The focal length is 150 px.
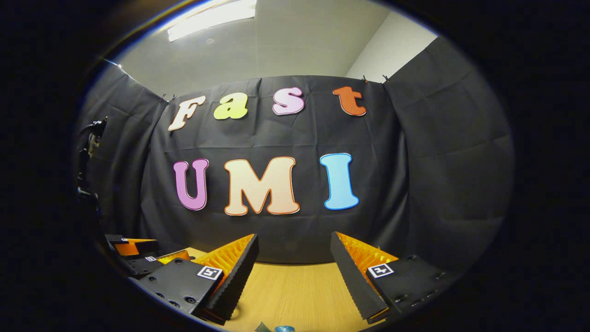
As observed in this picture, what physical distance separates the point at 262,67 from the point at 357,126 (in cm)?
201.0

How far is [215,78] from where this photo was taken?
178.5 centimetres

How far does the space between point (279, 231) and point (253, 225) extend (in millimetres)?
136

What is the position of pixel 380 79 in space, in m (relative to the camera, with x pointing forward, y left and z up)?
(1.018, -0.854, 1.033)

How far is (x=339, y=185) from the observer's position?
2.348ft

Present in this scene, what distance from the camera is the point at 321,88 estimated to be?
85.5 cm

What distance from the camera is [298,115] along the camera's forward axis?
81.2 centimetres

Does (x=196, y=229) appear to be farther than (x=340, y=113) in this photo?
No

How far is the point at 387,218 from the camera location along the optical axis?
2.295 ft

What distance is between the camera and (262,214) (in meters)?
0.680

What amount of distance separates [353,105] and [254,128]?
65.0 centimetres

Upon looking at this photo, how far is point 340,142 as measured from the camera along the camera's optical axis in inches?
30.45

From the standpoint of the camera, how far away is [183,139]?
733 millimetres

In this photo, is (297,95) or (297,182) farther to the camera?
(297,95)

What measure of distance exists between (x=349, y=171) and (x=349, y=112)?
1.406 ft

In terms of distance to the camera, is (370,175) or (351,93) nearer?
(370,175)

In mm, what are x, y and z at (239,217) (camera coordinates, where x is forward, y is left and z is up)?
(669, 278, -270)

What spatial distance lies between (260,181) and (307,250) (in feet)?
1.521

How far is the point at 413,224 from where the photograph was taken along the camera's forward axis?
0.637 metres

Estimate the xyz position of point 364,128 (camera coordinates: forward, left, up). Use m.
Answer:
(0.789, -0.420, 0.285)

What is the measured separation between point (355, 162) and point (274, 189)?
449 mm
